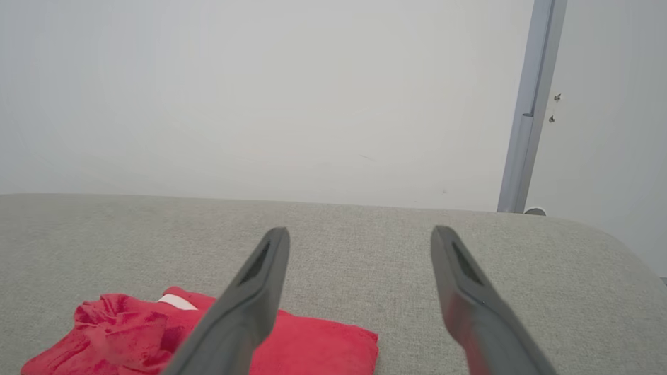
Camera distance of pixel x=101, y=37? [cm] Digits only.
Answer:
61.6
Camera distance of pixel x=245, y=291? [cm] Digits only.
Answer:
8.1
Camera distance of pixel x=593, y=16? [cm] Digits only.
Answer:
53.5
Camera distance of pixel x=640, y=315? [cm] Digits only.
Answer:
29.7
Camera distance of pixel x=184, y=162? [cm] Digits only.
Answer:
70.6
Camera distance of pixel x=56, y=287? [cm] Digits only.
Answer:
35.9
